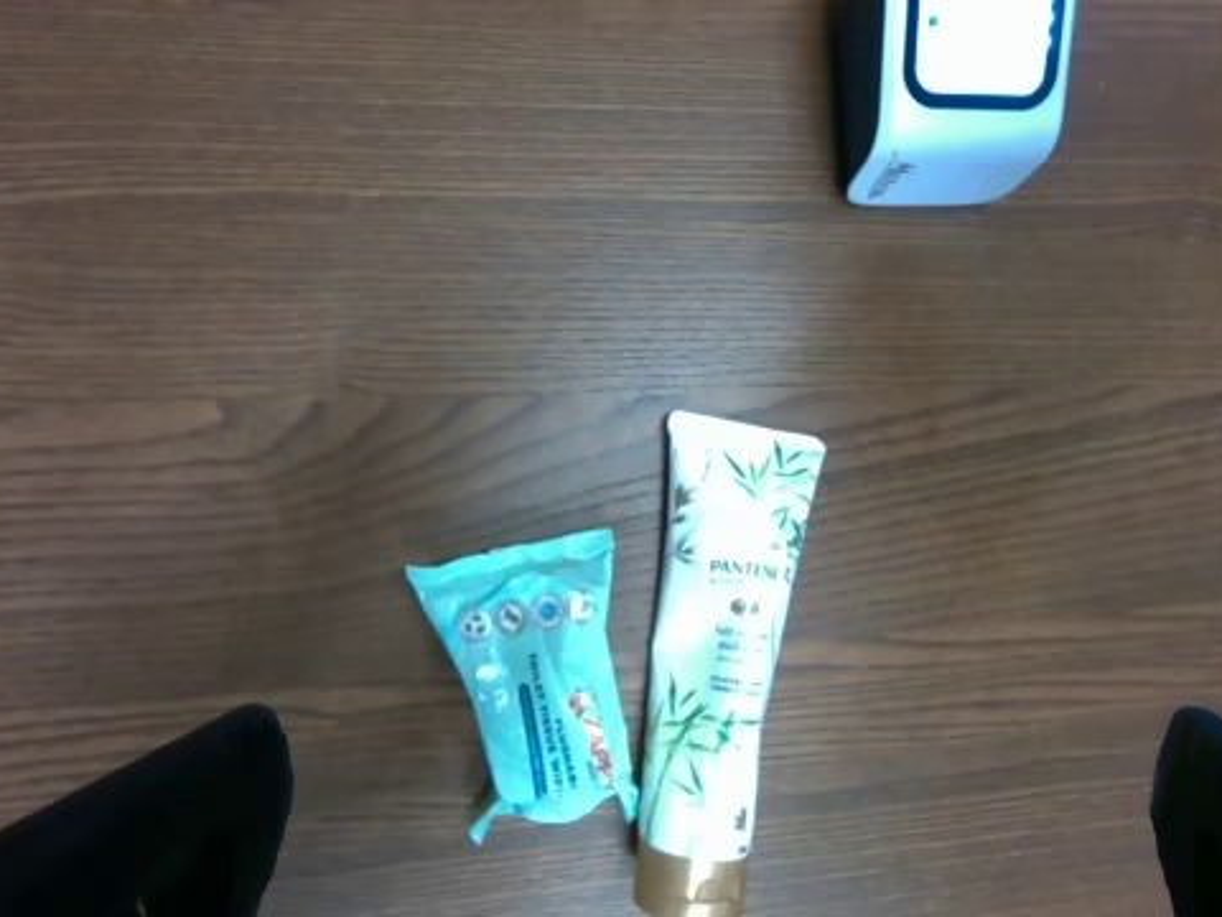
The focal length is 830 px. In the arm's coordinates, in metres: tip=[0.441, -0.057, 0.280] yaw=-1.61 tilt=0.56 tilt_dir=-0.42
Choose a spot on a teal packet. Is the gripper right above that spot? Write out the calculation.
Teal packet: pixel (515, 599)
Going straight down, the gripper lands at: (565, 574)
Offset right in the image ≈ -0.021 m
Offset up in the image ≈ -0.010 m
Image right, in the arm's axes = (cos(yaw), sin(yaw)) = (cos(-1.61), sin(-1.61)) = (-0.039, -0.999)
Image up, in the arm's axes = (-sin(yaw), cos(yaw)) = (0.999, -0.039)
Move = offset right × image right + offset up × image up = -0.021 × (-0.039, -0.999) + (-0.010) × (0.999, -0.039) = (-0.009, 0.021) m
Goal = tip + move = (0.441, -0.057) + (-0.009, 0.021) = (0.432, -0.036) m
Distance to move = √((-0.009)² + 0.021²) = 0.023 m
Lined up (within 0.02 m)? 0.023 ≥ 0.02, so no
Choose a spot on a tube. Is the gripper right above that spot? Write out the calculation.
Tube: pixel (742, 467)
Going straight down, the gripper lands at: (565, 574)
Offset right in the image ≈ 0.077 m
Offset up in the image ≈ 0.047 m
Image right, in the arm's axes = (cos(yaw), sin(yaw)) = (cos(-1.61), sin(-1.61)) = (-0.039, -0.999)
Image up, in the arm's axes = (-sin(yaw), cos(yaw)) = (0.999, -0.039)
Move = offset right × image right + offset up × image up = 0.077 × (-0.039, -0.999) + 0.047 × (0.999, -0.039) = (0.044, -0.079) m
Goal = tip + move = (0.441, -0.057) + (0.044, -0.079) = (0.485, -0.136) m
Distance to move = √(0.044² + (-0.079)²) = 0.090 m
Lined up (within 0.02 m)? 0.090 ≥ 0.02, so no
